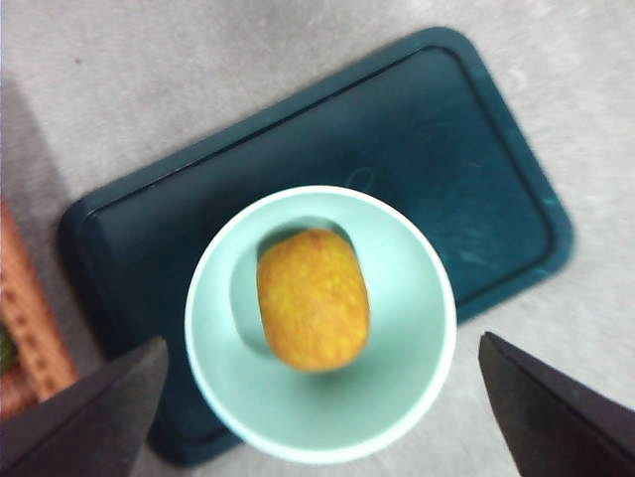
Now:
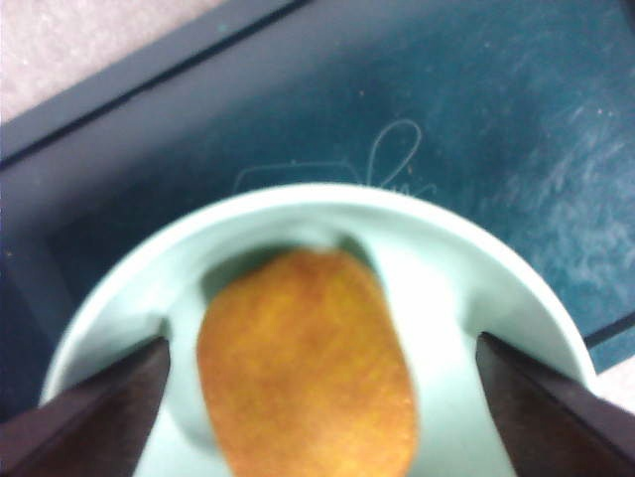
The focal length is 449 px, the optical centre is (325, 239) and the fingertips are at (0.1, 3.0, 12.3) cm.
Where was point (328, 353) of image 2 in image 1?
[323, 274]
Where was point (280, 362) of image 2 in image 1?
[299, 277]
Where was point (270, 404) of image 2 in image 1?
[292, 297]
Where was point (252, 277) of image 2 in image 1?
[283, 238]
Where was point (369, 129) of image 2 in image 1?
[346, 171]
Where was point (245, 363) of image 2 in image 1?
[282, 276]
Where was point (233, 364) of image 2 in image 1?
[276, 276]
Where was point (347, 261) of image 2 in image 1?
[335, 235]
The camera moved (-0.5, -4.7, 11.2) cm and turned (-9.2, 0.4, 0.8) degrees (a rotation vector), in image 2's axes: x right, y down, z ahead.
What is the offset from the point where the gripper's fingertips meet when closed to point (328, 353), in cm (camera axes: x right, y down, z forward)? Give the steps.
Match in image 1: (323, 274)
Lens distortion: small
With the camera's turn undone = (323, 274) rotated by (9.2, -0.4, -0.8) degrees = (320, 202)
Disparity in y = 202 - 353 = -151 px
Pixels from centre = 202 - 239 = -37 px
Depth = (focal length * move down - pixels from centre * move ahead) / disparity = (449 * (-4.7) - (-37) * 11.2) / (-151) = (-2110.3 - (-414.4)) / (-151) = -1695.9 / (-151) = 11.2 cm
Right of the camera = (x - centre x) * depth / focal length = (328 - 325) * 11.2 / 449 = 0.1 cm
Down from the camera = (y - centre y) * depth / focal length = (353 - 239) * 11.2 / 449 = 2.8 cm
Offset = (right, down, depth) - fingertips = (0.1, 2.8, 11.2) - (0.1, 3.0, 12.3) = (0.0, -0.2, -1.1) cm
Is that point where the fingertips would close? yes
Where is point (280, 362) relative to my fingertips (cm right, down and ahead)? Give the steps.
Match in image 1: (299, 277)
Lens distortion: small
With the camera's turn undone = (299, 277) rotated by (9.2, -0.4, -0.8) degrees = (296, 205)
Disparity in y = 205 - 362 = -157 px
Pixels from centre = 205 - 239 = -34 px
Depth = (focal length * move down - pixels from centre * move ahead) / disparity = (449 * (-4.7) - (-34) * 11.2) / (-157) = (-2110.3 - (-380.8)) / (-157) = -1729.5 / (-157) = 11.0 cm
Right of the camera = (x - centre x) * depth / focal length = (280 - 325) * 11.0 / 449 = -1.1 cm
Down from the camera = (y - centre y) * depth / focal length = (362 - 239) * 11.0 / 449 = 3.0 cm
Offset = (right, down, depth) - fingertips = (-1.1, 3.0, 11.0) - (0.1, 3.0, 12.3) = (-1.2, 0.0, -1.3) cm
Is that point where the fingertips would close? yes
